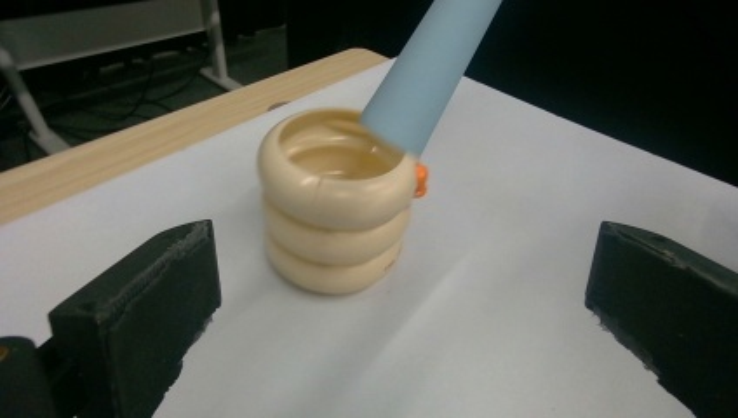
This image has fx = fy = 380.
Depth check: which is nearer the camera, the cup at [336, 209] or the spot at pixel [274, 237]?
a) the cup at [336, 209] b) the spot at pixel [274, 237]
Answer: a)
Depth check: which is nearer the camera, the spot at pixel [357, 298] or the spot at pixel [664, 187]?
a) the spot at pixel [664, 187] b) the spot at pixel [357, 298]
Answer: b)
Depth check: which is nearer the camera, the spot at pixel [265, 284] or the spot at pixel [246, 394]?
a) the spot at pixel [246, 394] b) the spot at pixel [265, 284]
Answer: a)
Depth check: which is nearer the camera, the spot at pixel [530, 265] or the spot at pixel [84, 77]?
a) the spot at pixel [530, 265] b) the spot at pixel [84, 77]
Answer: a)
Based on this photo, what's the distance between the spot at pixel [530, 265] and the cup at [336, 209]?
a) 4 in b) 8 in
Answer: b)
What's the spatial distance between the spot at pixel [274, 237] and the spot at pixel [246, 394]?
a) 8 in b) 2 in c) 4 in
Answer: c)
